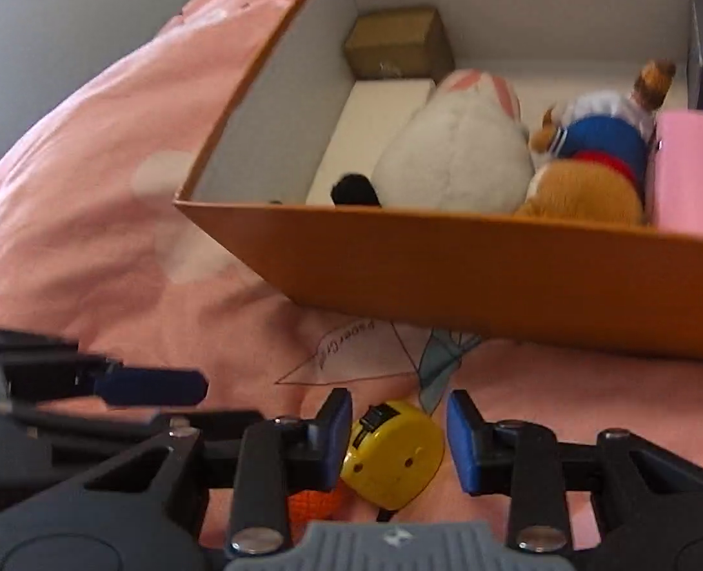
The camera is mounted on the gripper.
Operator: The yellow tape measure at (x=393, y=461) vs the spot at pixel (x=623, y=240): is the first one nearer the camera? True or false?
Robot: false
Operator: Depth reading at the orange box at (x=538, y=284) (inches)?
Robot: 6.6in
Operator: Tell me: the spot at pixel (x=191, y=392) or the spot at pixel (x=231, y=319), which is nearer the camera?
Robot: the spot at pixel (x=191, y=392)
Operator: Report the depth value at the spot at pixel (x=236, y=96). In inches, please.
Robot: 9.2in
Operator: Give me the depth of the spot at pixel (x=453, y=502). In inches, please.
Robot: 8.2in
Operator: For this image, determine the depth of the spot at pixel (x=481, y=487). In inches, please.
Robot: 3.5in
